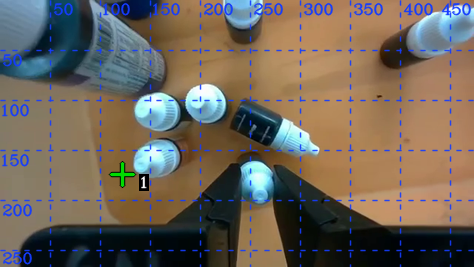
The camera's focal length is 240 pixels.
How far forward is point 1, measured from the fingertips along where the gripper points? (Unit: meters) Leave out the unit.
0.033
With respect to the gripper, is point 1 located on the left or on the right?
left
